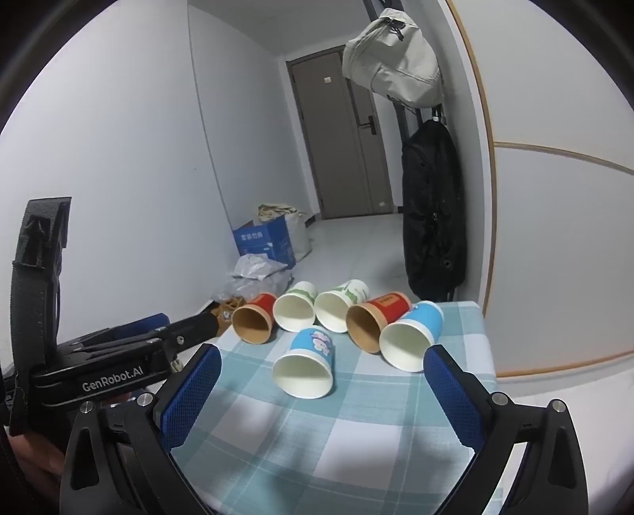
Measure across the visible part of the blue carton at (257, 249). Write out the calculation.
Real size ≈ 35.5 cm
Endpoints: (239, 254), (289, 241)
Size in pixels = √((289 - 239)² + (254 - 241)²) = 52 px
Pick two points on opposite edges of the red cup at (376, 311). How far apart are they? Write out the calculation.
Real size ≈ 9.2 cm
Endpoints: (354, 343), (391, 292)
Size in pixels = √((391 - 354)² + (343 - 292)²) = 63 px
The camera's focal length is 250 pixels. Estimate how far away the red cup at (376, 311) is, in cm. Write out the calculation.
Distance from the camera = focal length · real size / size in pixels = 250 · 9.2 / 63 = 36.5 cm
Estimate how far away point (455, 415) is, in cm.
7.1
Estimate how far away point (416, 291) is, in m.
0.64
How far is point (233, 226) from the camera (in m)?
1.57
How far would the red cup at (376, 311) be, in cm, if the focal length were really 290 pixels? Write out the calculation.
Distance from the camera = focal length · real size / size in pixels = 290 · 9.2 / 63 = 42.3 cm
